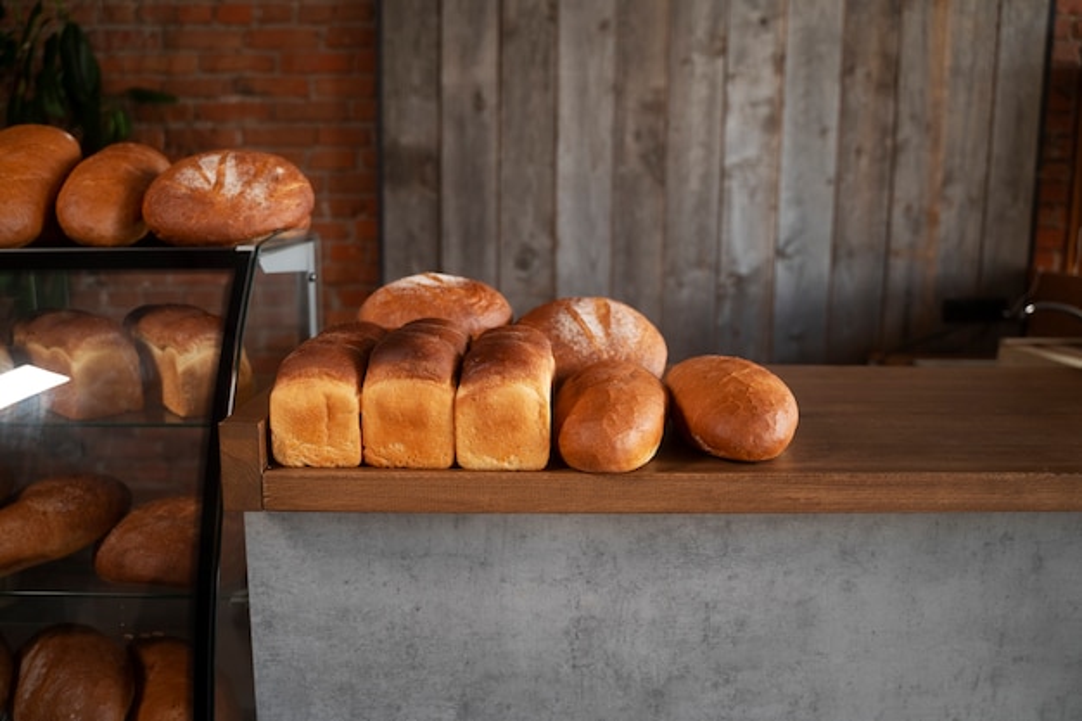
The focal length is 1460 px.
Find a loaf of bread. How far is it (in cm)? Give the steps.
Location: (227, 199)
Edges: (144, 206), (311, 191)
Size in the image = √((311 − 144)² + (206 − 191)²) = 168 px
Physical size ≈ 23.0 cm
Distance = focal length × physical size / size in the image = 1460 × 23.0 / 168 = 199.9 cm
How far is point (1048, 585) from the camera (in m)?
1.808
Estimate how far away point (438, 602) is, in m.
1.790
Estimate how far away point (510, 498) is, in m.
1.715
